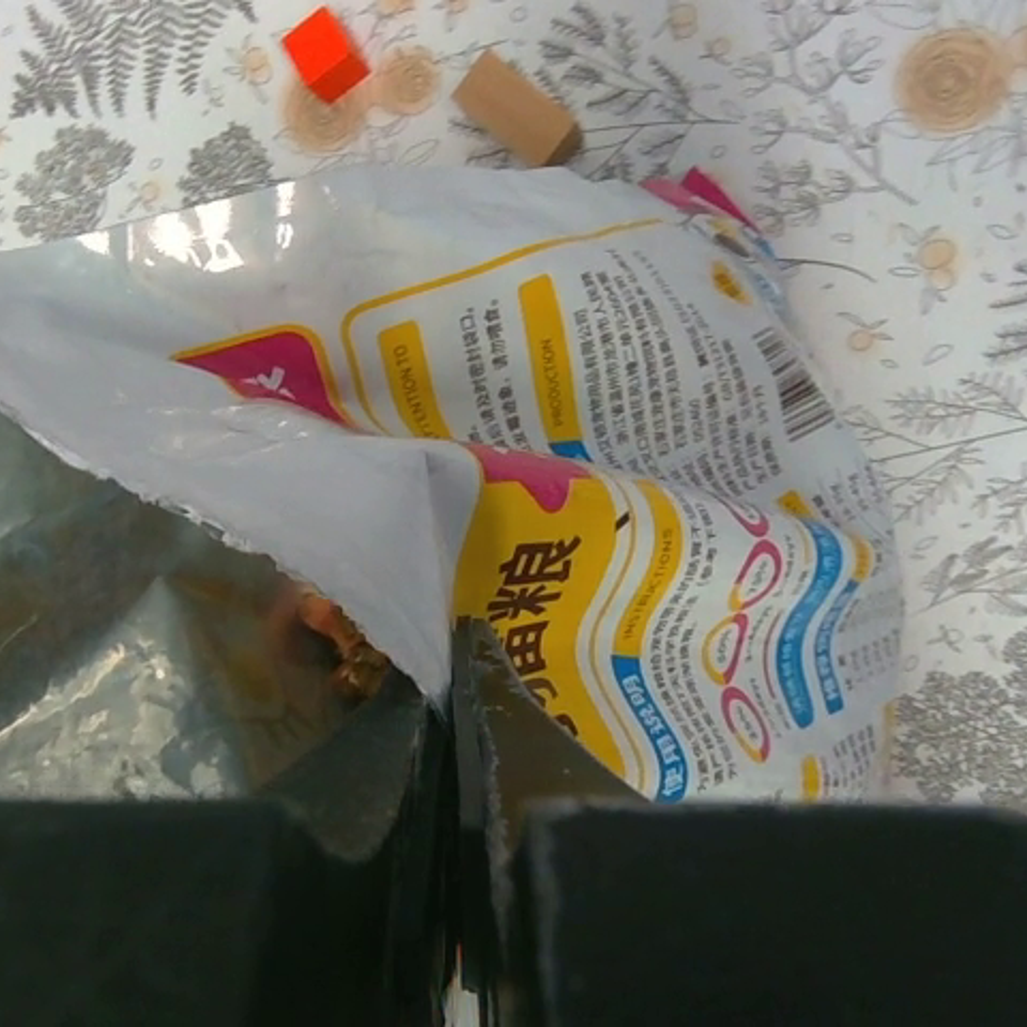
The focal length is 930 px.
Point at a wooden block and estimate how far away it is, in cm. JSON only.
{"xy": [503, 101], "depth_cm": 37.7}
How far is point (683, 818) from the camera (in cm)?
3.4
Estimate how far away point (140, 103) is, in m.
0.45
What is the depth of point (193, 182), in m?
0.44
